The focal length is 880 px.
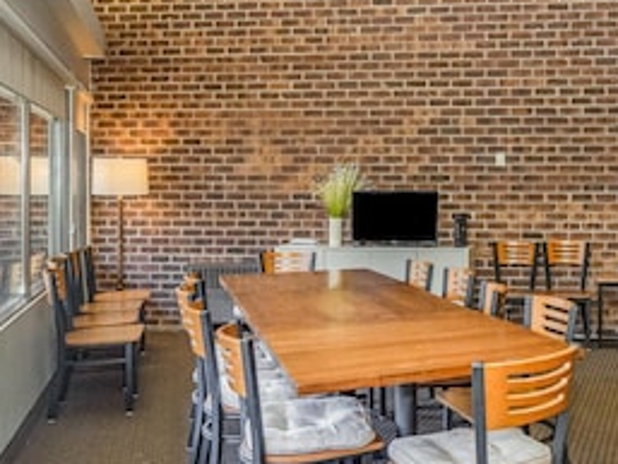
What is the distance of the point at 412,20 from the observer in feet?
23.9

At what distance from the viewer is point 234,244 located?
7804 millimetres

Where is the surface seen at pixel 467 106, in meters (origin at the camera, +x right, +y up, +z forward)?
(1.32, 1.05, 7.20)

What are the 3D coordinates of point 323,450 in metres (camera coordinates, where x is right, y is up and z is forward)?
(0.06, -0.74, 3.09)

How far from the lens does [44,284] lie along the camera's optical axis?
6.08 meters

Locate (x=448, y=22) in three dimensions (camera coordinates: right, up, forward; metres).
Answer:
(1.16, 1.76, 7.20)

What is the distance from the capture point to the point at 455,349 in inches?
116

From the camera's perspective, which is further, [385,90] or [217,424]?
[385,90]

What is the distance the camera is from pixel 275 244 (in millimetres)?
7728

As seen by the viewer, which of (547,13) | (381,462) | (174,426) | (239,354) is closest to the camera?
(239,354)

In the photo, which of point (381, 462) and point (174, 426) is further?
point (174, 426)

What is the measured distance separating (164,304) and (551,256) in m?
3.34

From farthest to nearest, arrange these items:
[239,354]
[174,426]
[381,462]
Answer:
1. [174,426]
2. [381,462]
3. [239,354]

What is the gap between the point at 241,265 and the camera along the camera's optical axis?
7.68 meters

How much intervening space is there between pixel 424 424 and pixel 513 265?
2.47 metres

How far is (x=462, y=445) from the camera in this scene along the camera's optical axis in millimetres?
2893

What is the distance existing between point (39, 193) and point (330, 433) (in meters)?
3.81

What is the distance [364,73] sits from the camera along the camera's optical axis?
24.4ft

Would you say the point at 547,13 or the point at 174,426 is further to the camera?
the point at 547,13

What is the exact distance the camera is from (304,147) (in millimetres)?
7588

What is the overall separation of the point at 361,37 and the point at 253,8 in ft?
3.15

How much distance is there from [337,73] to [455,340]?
4.71 meters

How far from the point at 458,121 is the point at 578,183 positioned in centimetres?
114
